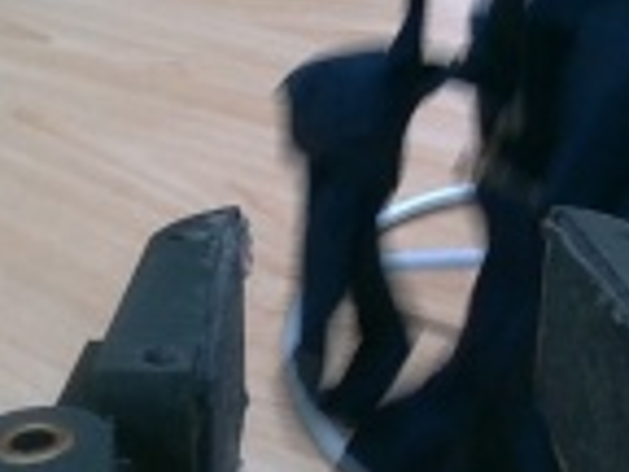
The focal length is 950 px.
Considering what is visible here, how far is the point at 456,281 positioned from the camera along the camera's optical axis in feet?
0.972

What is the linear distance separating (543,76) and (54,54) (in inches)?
13.60

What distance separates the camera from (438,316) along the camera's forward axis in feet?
0.933

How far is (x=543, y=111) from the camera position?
0.139m

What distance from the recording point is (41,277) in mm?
321

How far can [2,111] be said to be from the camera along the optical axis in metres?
0.408

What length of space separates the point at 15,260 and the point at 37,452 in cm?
27.3

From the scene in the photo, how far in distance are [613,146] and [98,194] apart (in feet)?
0.829

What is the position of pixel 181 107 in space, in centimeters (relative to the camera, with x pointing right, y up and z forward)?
(-5.5, 5.3, 39.4)

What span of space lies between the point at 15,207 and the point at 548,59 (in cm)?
25.9

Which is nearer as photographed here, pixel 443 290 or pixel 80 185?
pixel 443 290

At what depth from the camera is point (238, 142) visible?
37.1 cm

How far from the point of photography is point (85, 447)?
6.9 cm

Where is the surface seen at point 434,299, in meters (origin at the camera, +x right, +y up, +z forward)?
(0.037, -0.019, 0.290)

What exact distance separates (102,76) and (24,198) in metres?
0.086

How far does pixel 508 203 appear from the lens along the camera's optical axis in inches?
5.75

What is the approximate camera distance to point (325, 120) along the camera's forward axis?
0.159 meters

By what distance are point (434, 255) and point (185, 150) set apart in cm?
11.6

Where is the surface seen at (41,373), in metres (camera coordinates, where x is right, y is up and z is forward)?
(-0.082, -0.041, 0.286)
